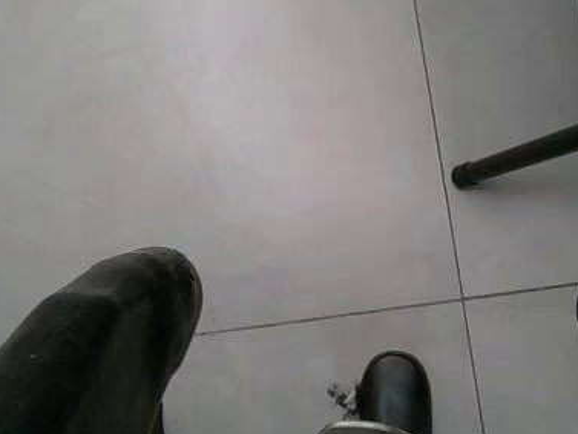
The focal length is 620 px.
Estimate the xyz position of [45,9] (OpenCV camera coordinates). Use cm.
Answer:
(-27.0, -23.1, 71.3)

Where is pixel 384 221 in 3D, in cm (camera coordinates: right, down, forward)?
(9.7, 0.5, 62.4)

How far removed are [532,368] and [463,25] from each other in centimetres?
34.6

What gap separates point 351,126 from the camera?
0.631 meters

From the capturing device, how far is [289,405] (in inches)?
25.22

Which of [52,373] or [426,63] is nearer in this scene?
[52,373]

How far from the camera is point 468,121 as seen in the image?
608mm

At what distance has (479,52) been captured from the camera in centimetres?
60.6

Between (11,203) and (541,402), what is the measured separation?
0.602 meters

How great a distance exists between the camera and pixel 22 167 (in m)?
0.716

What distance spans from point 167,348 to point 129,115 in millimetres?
624

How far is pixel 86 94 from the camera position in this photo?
698 millimetres

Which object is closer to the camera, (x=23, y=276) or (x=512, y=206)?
(x=512, y=206)

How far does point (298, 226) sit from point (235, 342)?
0.138m

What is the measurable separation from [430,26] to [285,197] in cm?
22.7

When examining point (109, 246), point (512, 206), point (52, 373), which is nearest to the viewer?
point (52, 373)

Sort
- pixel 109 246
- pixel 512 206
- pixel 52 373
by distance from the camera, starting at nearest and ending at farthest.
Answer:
pixel 52 373 → pixel 512 206 → pixel 109 246

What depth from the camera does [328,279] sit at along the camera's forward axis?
2.083 feet

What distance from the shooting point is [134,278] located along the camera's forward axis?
0.278ft

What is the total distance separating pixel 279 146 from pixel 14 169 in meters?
0.305

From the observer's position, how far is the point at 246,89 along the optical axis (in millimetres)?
656

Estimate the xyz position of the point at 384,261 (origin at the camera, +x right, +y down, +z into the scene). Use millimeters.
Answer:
(97, 45, 623)
